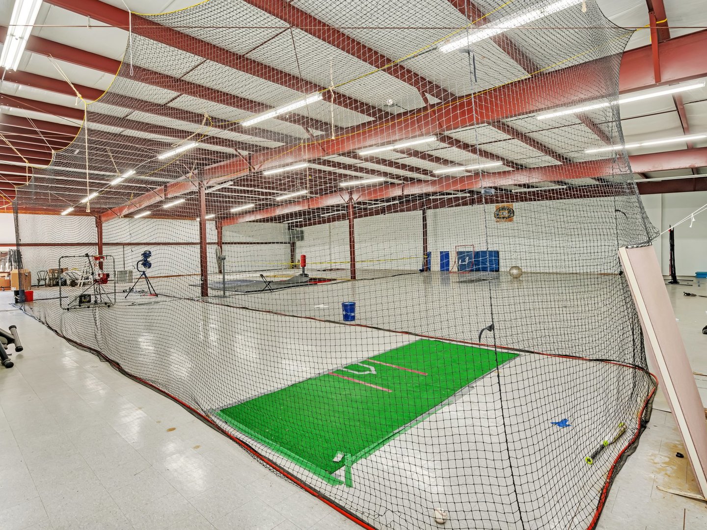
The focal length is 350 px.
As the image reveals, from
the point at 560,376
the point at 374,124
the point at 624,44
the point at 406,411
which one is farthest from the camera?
the point at 374,124

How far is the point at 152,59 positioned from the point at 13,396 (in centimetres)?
418

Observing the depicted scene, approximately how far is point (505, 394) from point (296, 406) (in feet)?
5.91

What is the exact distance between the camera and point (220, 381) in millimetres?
3551

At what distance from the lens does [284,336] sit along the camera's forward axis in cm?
523

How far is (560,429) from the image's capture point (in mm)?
2435

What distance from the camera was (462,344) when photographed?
4.53 metres

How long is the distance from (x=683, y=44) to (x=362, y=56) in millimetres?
3844

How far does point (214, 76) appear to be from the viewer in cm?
517

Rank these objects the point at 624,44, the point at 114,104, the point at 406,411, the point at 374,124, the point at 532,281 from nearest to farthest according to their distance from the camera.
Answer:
the point at 406,411, the point at 624,44, the point at 114,104, the point at 374,124, the point at 532,281

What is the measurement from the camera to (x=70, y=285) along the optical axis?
11763 millimetres

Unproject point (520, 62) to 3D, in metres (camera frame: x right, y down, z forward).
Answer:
(2.36, -2.86, 4.95)

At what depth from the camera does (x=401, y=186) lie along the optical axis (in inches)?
501

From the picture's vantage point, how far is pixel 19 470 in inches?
82.2

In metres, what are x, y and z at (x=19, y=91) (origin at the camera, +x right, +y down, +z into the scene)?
(-5.37, -2.79, 5.56)

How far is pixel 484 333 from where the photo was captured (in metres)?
5.02

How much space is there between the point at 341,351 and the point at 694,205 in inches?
600

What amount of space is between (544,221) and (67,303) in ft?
52.7

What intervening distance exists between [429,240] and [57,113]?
14.1 metres

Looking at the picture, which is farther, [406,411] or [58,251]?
[58,251]

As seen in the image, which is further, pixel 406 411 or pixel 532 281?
pixel 532 281

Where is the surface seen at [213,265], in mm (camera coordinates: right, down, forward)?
(-6209, 41, 15373)

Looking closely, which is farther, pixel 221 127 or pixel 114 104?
pixel 221 127
